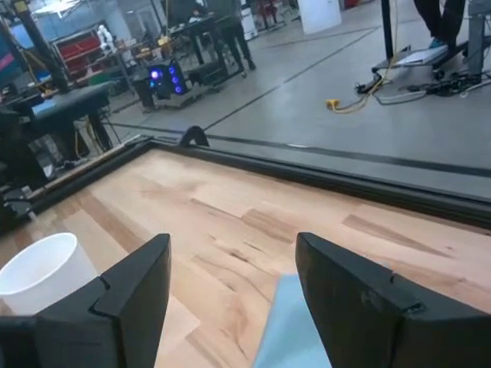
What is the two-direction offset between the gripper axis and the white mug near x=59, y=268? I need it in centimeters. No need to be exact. It's 14 cm to the left and 12 cm down.
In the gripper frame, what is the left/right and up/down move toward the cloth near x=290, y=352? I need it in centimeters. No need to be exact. The in-plane displacement from the gripper axis to the cloth near x=290, y=352 amounts to 5 cm to the right and 14 cm down.
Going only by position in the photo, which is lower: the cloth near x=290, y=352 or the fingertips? In the photo, the cloth near x=290, y=352 appears lower than the fingertips.
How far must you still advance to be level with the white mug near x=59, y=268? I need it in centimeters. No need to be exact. Close to 16 cm.
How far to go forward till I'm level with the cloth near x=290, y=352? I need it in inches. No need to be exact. Roughly 4 in ahead of the tips.
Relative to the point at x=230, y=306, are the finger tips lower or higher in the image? In the image, the finger tips appear higher than the point at x=230, y=306.
